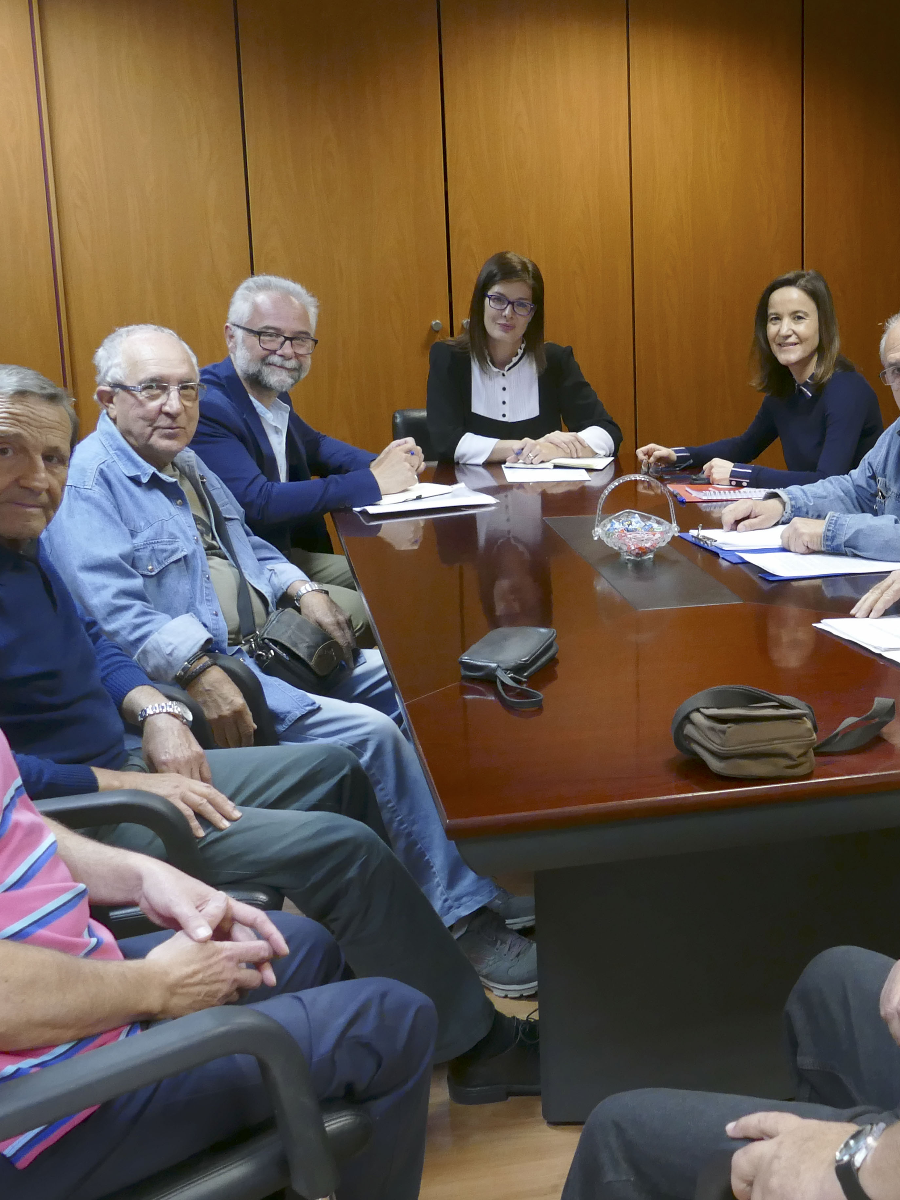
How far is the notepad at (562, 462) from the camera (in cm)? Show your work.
Opposite edges: (510, 459), (609, 464)
Actual span ≈ 27.7 cm
Apparent span = √((609 - 510)² + (464 - 459)²) = 99 px
Focal length ≈ 1250 px
Depth = focal length × actual span / apparent span = 1250 × 27.7 / 99 = 349.7 cm
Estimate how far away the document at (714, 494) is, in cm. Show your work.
Opposite edges: (669, 490), (774, 490)
Actual span ≈ 25.8 cm
Apparent span = 774 - 669 = 105 px
Depth = focal length × actual span / apparent span = 1250 × 25.8 / 105 = 307.1 cm
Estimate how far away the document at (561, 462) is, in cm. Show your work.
Opposite edges: (509, 459), (609, 464)
Actual span ≈ 27.9 cm
Apparent span = √((609 - 509)² + (464 - 459)²) = 100 px
Depth = focal length × actual span / apparent span = 1250 × 27.9 / 100 = 348.8 cm
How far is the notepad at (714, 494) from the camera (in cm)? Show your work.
Opposite edges: (669, 489), (773, 490)
Actual span ≈ 25.5 cm
Apparent span = √((773 - 669)² + (490 - 489)²) = 104 px
Depth = focal length × actual span / apparent span = 1250 × 25.5 / 104 = 306.5 cm
